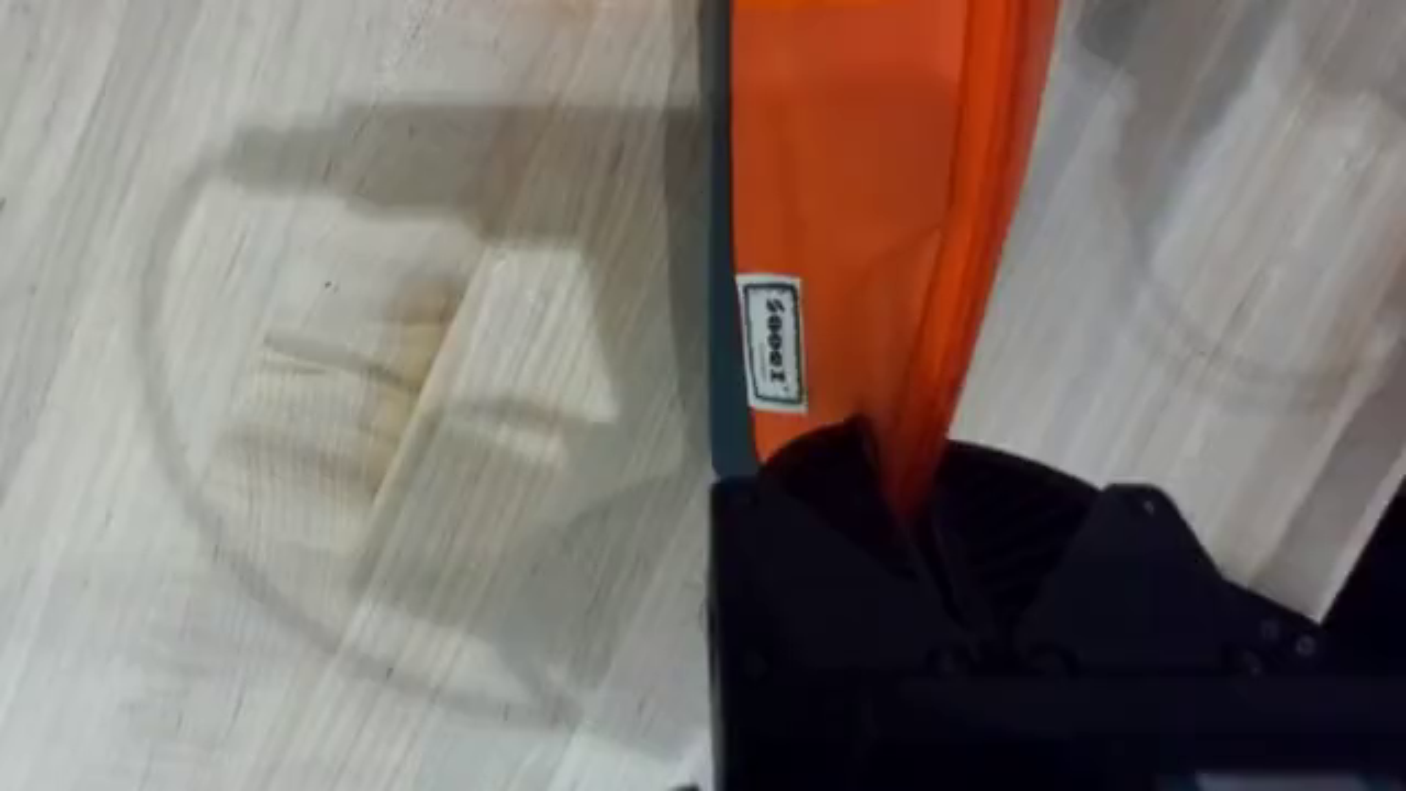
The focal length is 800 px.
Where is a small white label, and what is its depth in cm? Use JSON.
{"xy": [767, 341], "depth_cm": 20.6}
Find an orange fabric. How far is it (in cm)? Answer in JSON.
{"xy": [846, 220], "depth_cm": 18.8}
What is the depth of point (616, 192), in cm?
24.4
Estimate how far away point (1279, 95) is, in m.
0.28
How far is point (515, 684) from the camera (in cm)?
26.7
